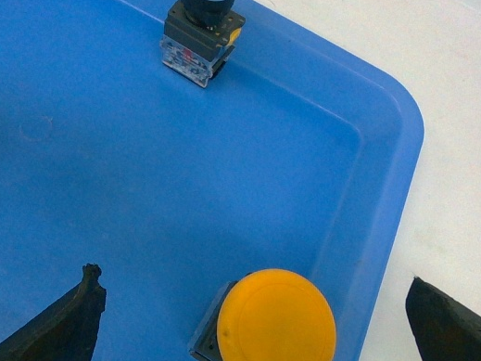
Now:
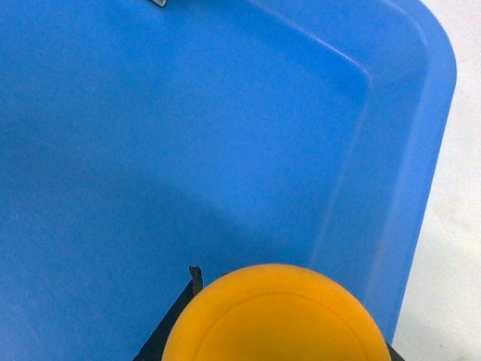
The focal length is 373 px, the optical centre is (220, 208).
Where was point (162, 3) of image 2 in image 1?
[204, 85]
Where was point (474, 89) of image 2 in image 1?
[450, 140]
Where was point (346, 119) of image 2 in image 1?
[342, 166]
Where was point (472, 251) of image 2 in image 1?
[446, 269]
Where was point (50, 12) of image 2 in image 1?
[127, 95]
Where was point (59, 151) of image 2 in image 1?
[134, 192]
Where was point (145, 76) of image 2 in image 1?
[192, 138]
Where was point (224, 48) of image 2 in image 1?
[249, 116]
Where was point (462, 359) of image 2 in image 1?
hidden
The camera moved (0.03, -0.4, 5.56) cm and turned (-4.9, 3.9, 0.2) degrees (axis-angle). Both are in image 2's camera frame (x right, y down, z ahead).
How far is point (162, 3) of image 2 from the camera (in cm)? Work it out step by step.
In image 1: (204, 85)
Lens distortion: small
Without the rotation = (204, 85) rotated by (4.9, -3.9, -0.2) degrees = (177, 48)
Parallax in y = 48 − 3 = 45 px
Pixels from centre = 48 − 208 = -160 px
Depth = (focal length × move down − pixels from centre × move ahead) ÷ parallax = (373 × (-0.4) − (-160) × 5.56) ÷ 45 = (-149.2 − (-889.6)) ÷ 45 = 740.4 ÷ 45 = 16.5 cm
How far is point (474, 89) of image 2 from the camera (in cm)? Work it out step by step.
In image 1: (450, 140)
Lens distortion: too large to triangulate
Depth by eye ≈ 20.3 cm
